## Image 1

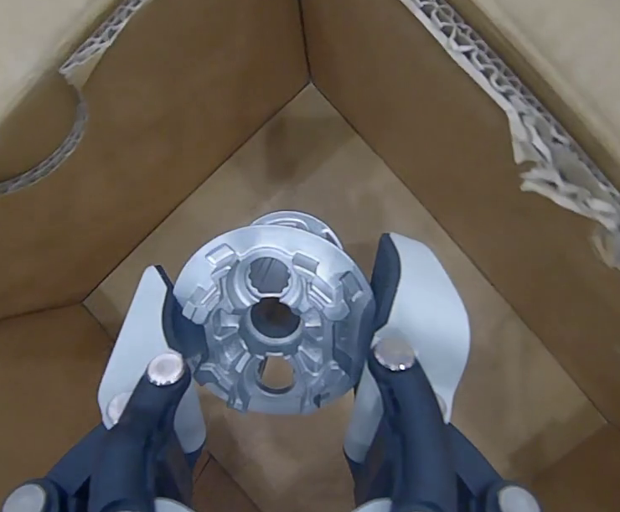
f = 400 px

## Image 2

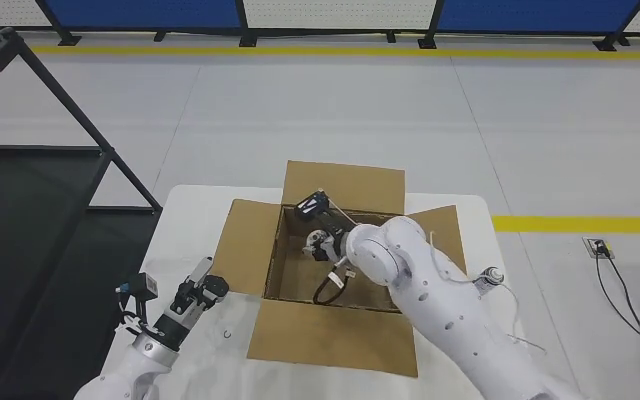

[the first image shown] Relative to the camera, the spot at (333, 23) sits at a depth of 16.2 centimetres.
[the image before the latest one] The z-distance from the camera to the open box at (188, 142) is 20.8 centimetres.
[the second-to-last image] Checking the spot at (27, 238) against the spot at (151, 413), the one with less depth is the spot at (151, 413).
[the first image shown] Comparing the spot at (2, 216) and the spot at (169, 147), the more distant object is the spot at (169, 147).
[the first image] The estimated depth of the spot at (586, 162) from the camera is 10.8 centimetres.
